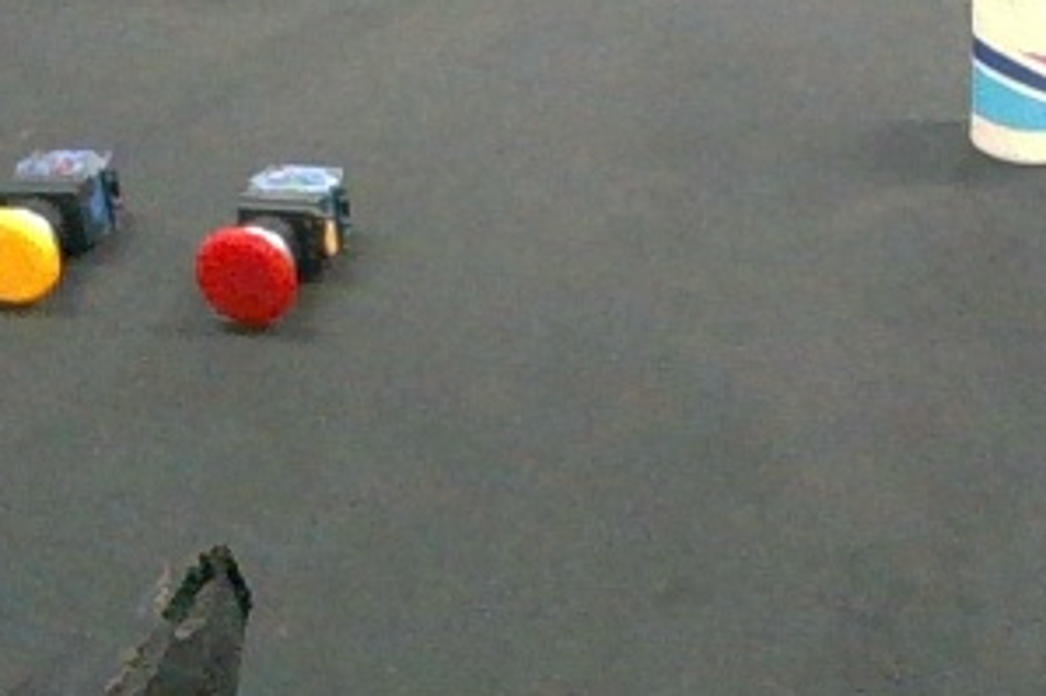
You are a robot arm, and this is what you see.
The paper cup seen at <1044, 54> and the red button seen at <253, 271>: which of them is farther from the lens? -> The paper cup.
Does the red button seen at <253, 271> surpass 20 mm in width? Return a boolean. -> True
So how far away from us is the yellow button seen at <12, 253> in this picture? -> 543 mm.
